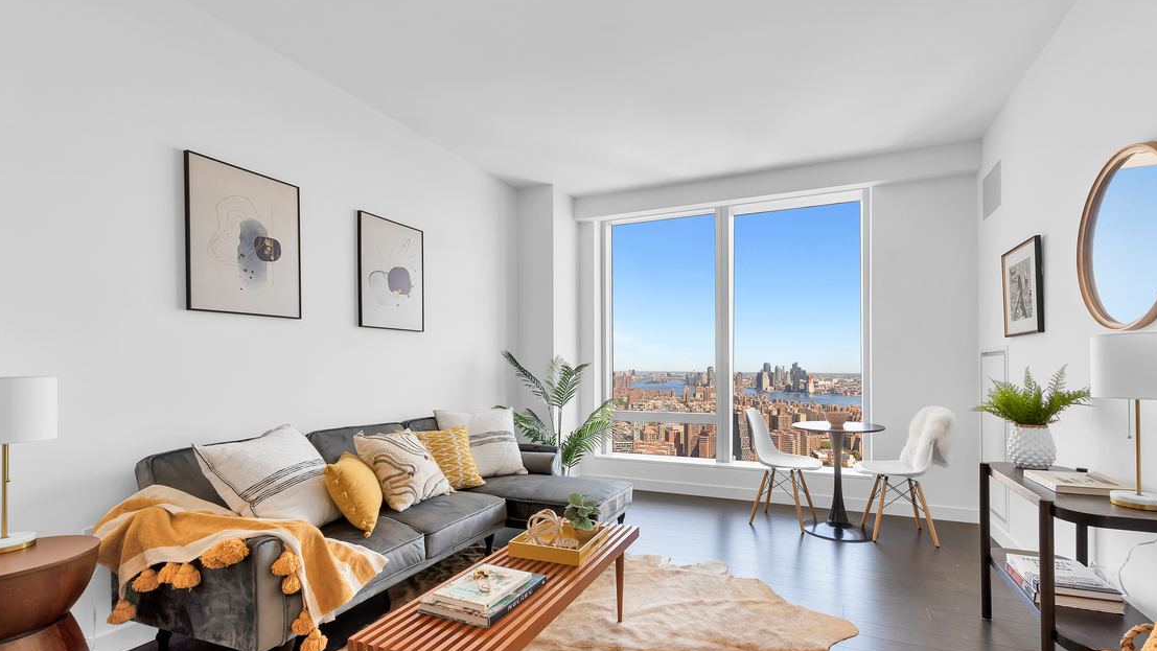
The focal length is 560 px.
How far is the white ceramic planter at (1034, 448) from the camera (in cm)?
234.6
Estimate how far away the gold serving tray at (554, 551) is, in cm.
221.1
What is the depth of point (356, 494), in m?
2.529
